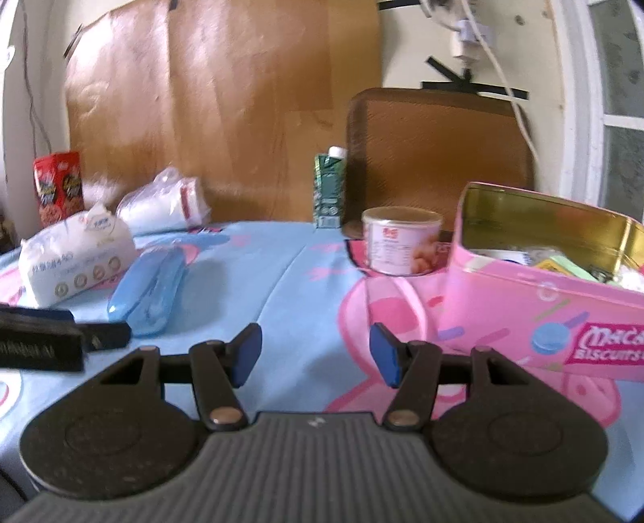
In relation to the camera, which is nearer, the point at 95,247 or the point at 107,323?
the point at 107,323

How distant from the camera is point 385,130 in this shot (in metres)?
0.463

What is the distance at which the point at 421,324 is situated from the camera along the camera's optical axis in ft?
0.674

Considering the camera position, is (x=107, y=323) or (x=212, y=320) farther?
(x=212, y=320)

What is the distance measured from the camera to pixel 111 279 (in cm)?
29.5

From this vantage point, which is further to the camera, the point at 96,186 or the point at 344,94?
the point at 96,186

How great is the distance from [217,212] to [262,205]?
9.4 centimetres

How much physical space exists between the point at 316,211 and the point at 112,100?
0.538 metres

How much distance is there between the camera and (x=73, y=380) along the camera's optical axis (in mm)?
147

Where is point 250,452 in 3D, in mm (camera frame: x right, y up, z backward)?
(-11, -35, -46)

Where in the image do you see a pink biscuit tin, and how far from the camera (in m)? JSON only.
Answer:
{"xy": [543, 290], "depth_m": 0.134}

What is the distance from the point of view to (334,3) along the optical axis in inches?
14.98

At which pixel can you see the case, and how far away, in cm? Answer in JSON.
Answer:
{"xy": [148, 290], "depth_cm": 22.4}

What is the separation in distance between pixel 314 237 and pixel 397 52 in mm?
365

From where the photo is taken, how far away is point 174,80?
474 millimetres

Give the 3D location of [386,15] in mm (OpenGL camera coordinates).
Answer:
(130, 436, -396)

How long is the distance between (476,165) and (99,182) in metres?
0.813

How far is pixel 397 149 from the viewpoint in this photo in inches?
18.48

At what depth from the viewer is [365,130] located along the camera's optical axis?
469 mm
